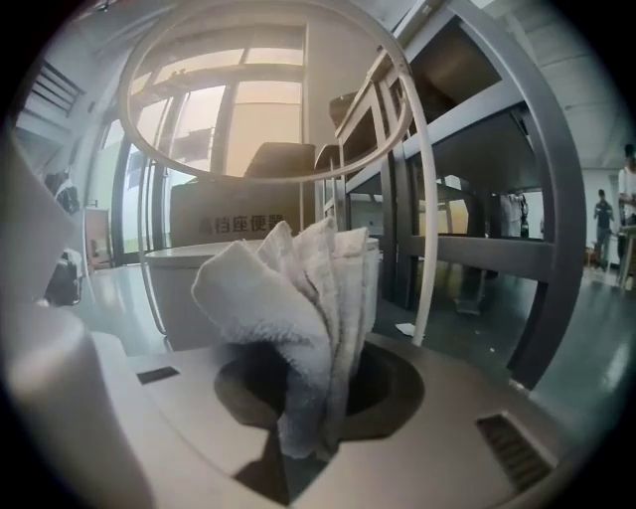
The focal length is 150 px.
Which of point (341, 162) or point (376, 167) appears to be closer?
point (376, 167)

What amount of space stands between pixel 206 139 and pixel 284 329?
2305 mm

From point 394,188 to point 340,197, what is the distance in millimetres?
531

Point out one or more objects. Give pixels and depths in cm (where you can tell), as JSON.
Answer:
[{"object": "thin white bench leg", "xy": [430, 199], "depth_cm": 13.2}, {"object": "white terry cloth", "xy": [288, 298]}]

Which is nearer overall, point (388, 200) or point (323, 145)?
point (388, 200)

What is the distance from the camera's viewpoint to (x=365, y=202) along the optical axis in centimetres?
123.5

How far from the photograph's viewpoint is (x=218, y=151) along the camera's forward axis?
52.77 inches

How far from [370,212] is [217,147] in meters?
1.884

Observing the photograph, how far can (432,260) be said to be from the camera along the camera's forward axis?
13.9 cm

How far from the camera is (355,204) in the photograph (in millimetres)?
1234

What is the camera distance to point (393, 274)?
16.64 inches

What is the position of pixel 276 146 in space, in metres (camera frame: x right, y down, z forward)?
(-0.224, -0.548, 0.646)

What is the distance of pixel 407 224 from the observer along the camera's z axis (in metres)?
0.354

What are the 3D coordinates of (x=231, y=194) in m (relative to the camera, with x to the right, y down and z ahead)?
(-0.414, -0.280, 0.604)

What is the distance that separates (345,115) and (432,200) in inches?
29.24

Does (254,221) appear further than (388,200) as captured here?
Yes

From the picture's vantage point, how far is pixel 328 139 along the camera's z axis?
4.511ft

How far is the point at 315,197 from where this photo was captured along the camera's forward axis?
0.725 metres
